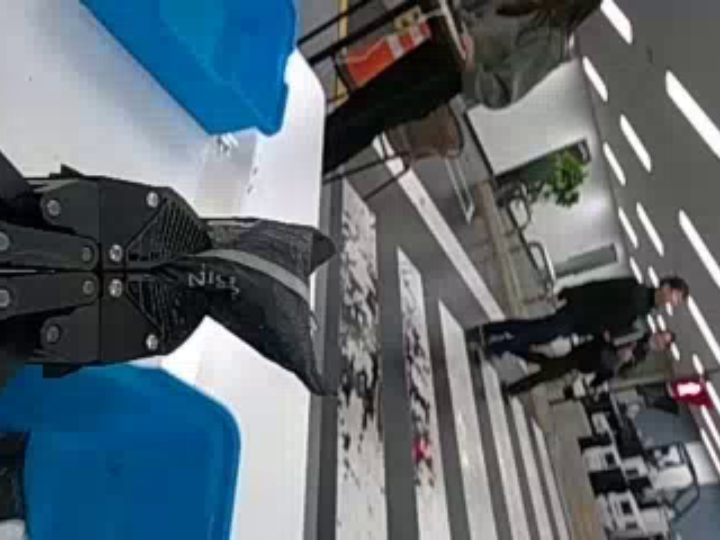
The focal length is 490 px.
Q1. Of the surface at (363, 331) and the surface at (111, 93), which sits deeper in the scene?
A1. the surface at (363, 331)

Q2. Where along the depth axis is the surface at (529, 64), counting from the camera (metres)?
A2. 1.95 m

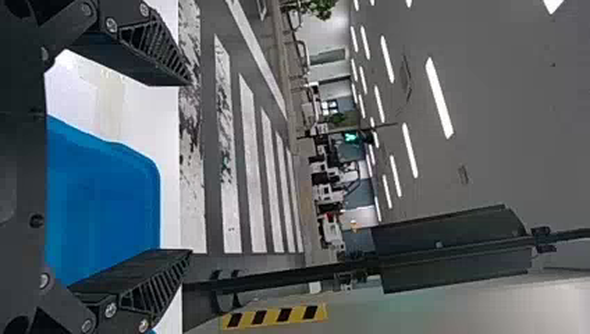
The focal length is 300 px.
Q3. Of the surface at (572, 181) and the surface at (484, 128), which sits deeper in the scene?
A3. the surface at (484, 128)

Q4. Where along the depth axis is the surface at (433, 183), counting from the camera (metres)?
A4. 4.83 m

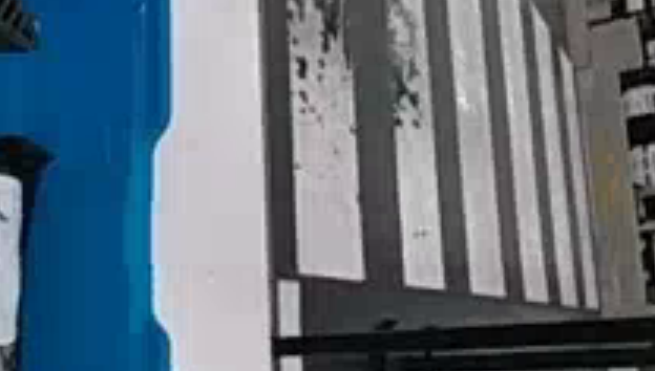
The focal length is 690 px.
Q5. Of the surface at (407, 344) and the surface at (48, 121), which sits deeper in the scene?
A5. the surface at (407, 344)

Q6. Where along the depth axis is the surface at (253, 95), counting from the camera (metres)?
A6. 0.49 m

